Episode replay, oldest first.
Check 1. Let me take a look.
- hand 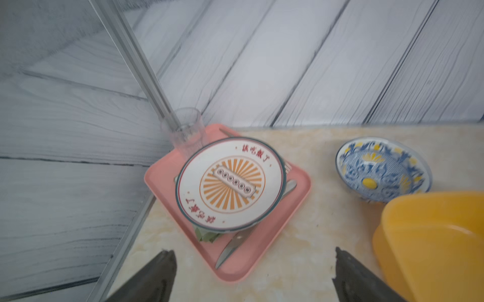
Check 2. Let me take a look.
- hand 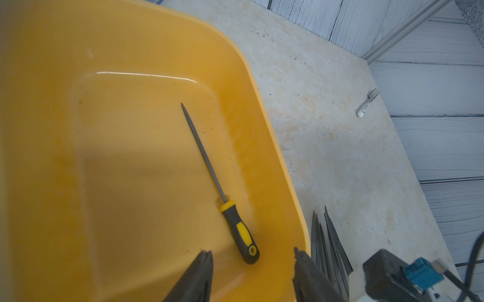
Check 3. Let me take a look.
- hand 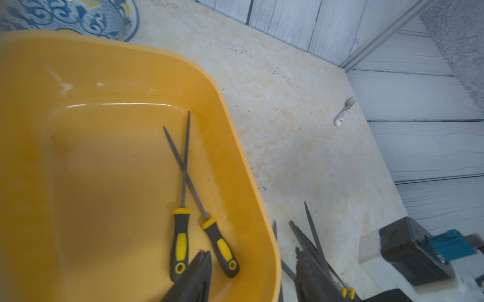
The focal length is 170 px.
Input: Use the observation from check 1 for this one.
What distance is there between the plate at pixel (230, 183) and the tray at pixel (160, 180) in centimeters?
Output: 16.1cm
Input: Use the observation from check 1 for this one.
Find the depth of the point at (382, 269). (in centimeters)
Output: 20.6cm
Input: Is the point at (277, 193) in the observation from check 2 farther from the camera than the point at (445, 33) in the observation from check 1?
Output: nope
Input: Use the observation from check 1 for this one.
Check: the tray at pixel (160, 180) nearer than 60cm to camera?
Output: yep
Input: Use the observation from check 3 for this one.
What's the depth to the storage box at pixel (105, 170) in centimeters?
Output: 15.7cm
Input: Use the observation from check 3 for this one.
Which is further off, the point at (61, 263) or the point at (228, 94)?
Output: the point at (228, 94)
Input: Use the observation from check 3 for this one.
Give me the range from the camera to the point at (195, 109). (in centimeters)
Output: 21.2cm
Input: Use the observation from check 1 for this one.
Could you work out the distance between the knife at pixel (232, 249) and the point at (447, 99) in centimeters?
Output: 51.9cm
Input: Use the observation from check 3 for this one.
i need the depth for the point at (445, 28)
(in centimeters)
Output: 47.1cm
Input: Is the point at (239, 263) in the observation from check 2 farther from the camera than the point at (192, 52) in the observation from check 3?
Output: nope
